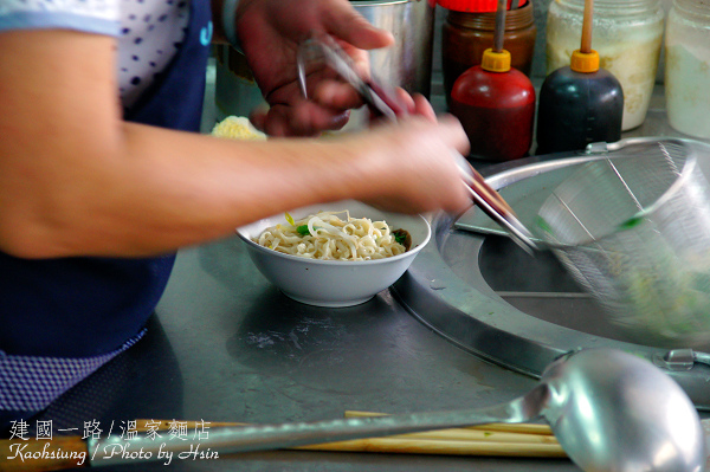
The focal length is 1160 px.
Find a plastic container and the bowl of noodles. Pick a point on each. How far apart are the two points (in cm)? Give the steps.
Plastic container: at (495, 108), depth ≈ 127.8 cm
Bowl of noodles: at (334, 250), depth ≈ 104.4 cm
Gap in the image plane ≈ 23.1 cm
Depth gap = 127.8 − 104.4 = 23.4 cm
Straight-line distance = √(gap in the image plane² + depth gap²) = √(23.1² + 23.4²) = 32.9 cm
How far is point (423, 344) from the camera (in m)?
0.985
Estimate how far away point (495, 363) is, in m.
0.964
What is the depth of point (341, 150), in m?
0.744
